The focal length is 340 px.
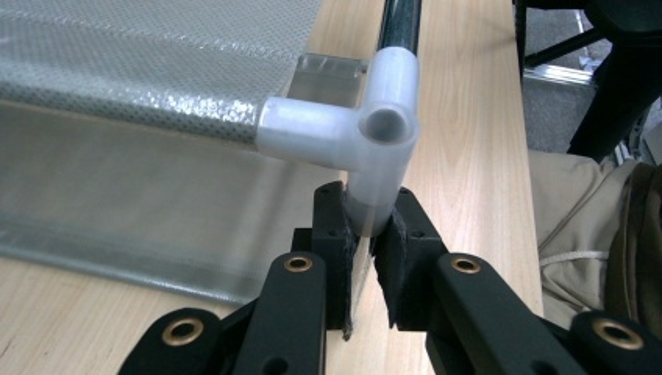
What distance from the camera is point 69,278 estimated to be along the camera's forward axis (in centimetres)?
24.1

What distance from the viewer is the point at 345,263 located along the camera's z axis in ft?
0.256

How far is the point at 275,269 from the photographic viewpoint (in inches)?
2.74

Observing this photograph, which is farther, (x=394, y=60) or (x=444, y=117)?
(x=444, y=117)

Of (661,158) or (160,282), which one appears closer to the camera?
(160,282)

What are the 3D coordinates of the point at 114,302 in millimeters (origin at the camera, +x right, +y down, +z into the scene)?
(-150, 80, 233)

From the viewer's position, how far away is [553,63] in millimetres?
1312

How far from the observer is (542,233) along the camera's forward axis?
14.88 inches

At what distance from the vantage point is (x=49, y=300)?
0.765ft

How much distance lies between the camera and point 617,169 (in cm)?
40.3

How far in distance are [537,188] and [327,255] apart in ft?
1.300

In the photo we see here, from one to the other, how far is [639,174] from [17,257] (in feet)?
2.026

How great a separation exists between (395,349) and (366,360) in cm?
2.1

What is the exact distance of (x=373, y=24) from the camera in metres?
0.405

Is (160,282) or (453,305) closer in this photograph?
(453,305)

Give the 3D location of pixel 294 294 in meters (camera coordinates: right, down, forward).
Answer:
(-0.007, 0.020, 0.062)

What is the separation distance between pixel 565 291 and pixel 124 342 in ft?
1.291
